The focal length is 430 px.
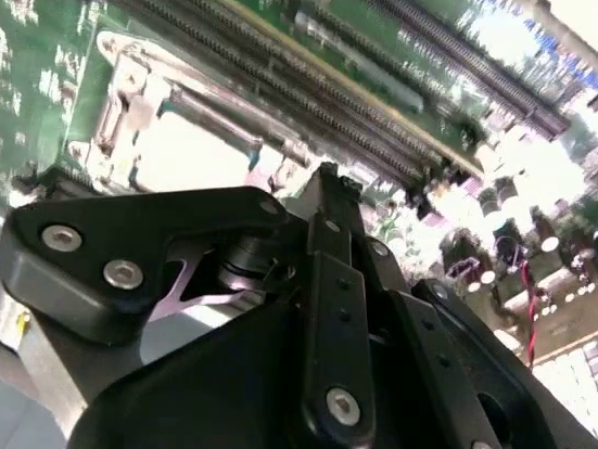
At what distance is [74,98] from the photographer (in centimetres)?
17.3

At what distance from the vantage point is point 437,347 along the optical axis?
8.5 centimetres

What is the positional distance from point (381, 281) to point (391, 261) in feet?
0.053

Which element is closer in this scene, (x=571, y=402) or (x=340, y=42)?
(x=340, y=42)

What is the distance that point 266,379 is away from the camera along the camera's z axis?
7.0 centimetres

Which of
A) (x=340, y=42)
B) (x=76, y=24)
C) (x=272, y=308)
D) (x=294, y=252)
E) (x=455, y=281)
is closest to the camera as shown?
(x=272, y=308)

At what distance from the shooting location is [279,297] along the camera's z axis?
101 mm

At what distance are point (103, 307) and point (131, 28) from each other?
122 mm

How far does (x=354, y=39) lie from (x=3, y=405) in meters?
0.196

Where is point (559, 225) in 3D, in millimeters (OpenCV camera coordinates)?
(108, 0, 177)

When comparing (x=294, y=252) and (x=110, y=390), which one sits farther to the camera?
(x=294, y=252)

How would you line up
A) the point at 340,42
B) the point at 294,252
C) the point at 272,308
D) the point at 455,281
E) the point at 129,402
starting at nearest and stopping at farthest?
the point at 129,402 → the point at 272,308 → the point at 294,252 → the point at 340,42 → the point at 455,281

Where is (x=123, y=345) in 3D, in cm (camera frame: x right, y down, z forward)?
(-3.0, 2.0, 7.2)

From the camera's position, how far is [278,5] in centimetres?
12.4

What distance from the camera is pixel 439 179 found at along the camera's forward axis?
0.521 feet

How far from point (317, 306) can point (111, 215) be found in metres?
0.043

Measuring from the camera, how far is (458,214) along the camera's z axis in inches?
7.17

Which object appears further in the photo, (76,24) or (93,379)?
(76,24)

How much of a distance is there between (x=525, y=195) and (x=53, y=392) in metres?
0.171

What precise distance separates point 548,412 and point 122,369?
0.082 metres

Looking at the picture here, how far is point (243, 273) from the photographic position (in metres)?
0.109

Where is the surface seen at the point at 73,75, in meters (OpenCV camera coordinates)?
(-0.088, -0.058, 0.167)

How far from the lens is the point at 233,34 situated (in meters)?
0.145
